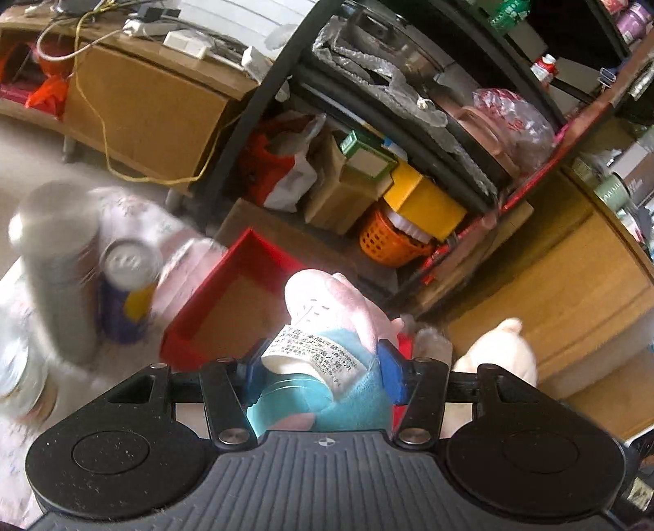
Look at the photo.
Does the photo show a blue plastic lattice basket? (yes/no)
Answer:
no
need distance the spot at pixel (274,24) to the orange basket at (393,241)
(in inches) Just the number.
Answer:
27.2
